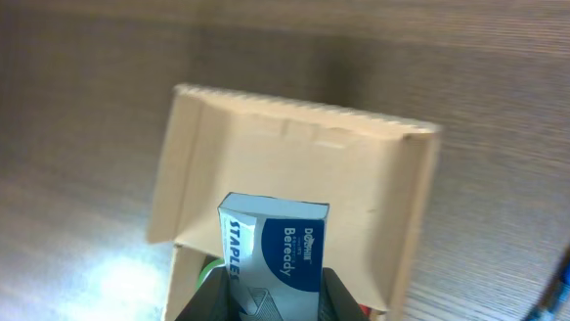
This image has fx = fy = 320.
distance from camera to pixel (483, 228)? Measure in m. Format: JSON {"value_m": 0.309}
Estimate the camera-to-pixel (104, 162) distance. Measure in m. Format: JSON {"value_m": 0.441}
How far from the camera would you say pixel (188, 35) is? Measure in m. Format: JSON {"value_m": 0.401}
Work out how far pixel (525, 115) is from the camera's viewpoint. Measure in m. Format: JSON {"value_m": 0.298}
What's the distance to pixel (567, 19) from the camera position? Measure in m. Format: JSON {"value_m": 0.289}
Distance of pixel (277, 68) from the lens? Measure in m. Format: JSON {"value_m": 0.367}
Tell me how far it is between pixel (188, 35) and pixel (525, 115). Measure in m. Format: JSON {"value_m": 0.379}
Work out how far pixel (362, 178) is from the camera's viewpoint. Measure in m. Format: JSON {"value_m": 0.249}
